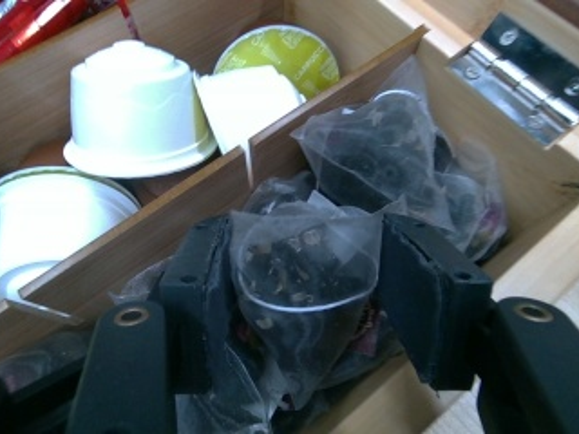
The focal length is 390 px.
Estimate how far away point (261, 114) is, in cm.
12.6
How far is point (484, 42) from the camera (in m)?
0.122
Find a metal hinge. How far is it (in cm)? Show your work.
Position in the image: (531, 82)
Edges: (480, 40), (578, 120)
Span in the image = sqrt((578 - 480)^2 + (120 - 40)^2) = 127 px
Actual span ≈ 3.7 cm
Distance = focal length * actual span / span in the image = 390 * 3.7 / 127 = 11.4 cm
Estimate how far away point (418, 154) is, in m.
0.117
